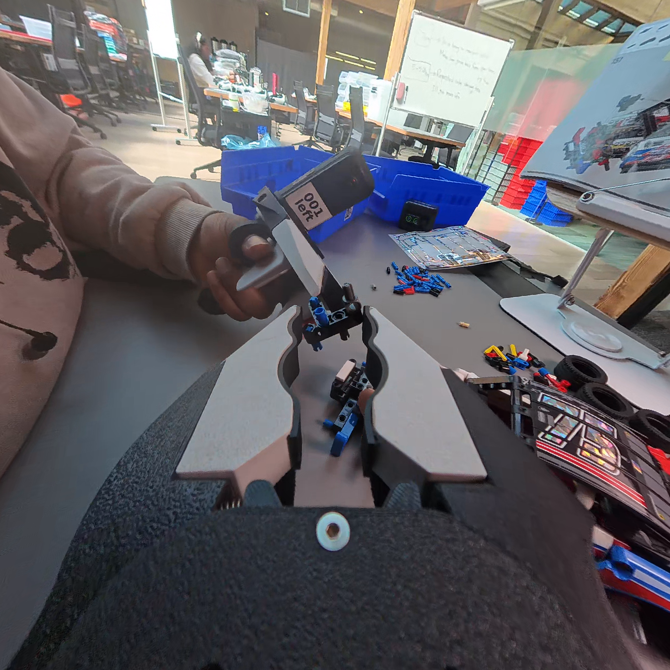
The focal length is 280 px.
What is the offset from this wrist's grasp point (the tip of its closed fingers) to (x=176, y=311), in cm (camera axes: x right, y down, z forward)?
(-17.2, -1.1, 15.2)

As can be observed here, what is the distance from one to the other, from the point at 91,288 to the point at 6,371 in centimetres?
15.8

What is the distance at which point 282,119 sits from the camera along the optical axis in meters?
2.61

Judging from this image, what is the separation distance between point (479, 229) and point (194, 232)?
3740mm

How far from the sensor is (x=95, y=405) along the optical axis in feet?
0.69

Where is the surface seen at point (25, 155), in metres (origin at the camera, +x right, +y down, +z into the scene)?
(-0.285, -0.166, 0.260)

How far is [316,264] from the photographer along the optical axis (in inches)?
6.56

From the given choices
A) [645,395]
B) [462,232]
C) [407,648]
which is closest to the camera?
[407,648]

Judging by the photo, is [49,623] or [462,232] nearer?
[49,623]

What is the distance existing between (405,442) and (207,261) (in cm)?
27.3

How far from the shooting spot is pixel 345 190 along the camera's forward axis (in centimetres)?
26.2

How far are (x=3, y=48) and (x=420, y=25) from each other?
4259mm

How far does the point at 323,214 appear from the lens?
0.918 feet

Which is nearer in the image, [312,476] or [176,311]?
[312,476]

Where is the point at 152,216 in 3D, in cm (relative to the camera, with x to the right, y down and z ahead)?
(-18.3, -11.9, 28.3)

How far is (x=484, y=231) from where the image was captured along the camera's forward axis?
3.27 metres

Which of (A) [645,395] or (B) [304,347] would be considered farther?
(A) [645,395]

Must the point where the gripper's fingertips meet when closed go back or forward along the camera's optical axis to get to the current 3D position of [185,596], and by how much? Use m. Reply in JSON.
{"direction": "back", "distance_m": 0.110}

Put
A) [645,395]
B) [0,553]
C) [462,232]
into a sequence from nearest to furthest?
1. [0,553]
2. [645,395]
3. [462,232]

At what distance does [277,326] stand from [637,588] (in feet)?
0.73

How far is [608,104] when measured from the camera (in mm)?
346

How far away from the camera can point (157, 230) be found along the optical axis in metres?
0.29

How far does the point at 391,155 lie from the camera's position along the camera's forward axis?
3593mm

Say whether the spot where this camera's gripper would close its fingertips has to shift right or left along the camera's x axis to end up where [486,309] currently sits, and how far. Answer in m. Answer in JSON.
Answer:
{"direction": "right", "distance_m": 0.231}

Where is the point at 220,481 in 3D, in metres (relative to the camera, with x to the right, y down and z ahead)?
(-0.025, 0.032, 0.061)

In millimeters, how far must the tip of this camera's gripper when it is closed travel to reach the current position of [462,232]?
574
